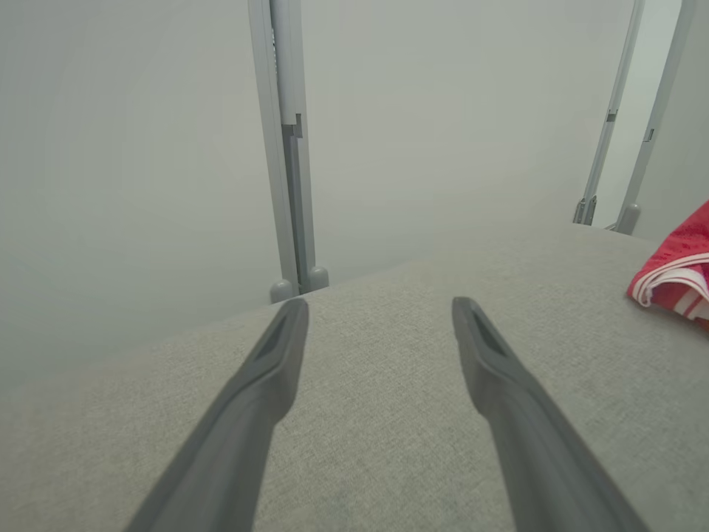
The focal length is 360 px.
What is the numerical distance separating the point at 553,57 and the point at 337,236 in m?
0.668

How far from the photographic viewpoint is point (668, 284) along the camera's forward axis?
29.3 centimetres

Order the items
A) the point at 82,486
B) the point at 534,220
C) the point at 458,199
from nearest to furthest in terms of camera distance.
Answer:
1. the point at 82,486
2. the point at 458,199
3. the point at 534,220

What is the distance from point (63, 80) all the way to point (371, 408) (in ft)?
1.554

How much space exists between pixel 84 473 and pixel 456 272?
1.098 feet

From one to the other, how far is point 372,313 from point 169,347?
0.161 meters

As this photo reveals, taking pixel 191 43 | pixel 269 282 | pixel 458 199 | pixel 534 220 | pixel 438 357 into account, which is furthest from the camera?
pixel 534 220

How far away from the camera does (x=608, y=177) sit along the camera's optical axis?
1.089m

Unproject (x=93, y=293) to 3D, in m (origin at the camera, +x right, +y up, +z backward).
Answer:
(-0.340, -0.037, -0.490)

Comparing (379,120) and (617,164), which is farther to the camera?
(617,164)

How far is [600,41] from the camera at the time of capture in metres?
0.866

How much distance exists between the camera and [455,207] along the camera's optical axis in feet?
2.697

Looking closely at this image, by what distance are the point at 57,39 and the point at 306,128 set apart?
306 millimetres

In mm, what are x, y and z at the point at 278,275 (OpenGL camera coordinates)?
(-131, -17, -642)

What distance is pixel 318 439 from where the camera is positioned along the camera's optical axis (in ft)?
0.628

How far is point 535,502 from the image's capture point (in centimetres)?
5.6

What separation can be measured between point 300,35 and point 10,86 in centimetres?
34.5

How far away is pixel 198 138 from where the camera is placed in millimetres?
499

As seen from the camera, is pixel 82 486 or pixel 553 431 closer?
pixel 553 431

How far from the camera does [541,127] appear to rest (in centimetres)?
87.3

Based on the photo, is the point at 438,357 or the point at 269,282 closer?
the point at 438,357

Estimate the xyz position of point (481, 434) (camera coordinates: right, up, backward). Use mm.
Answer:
(70, -93, -188)

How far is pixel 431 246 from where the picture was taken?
82.6 centimetres
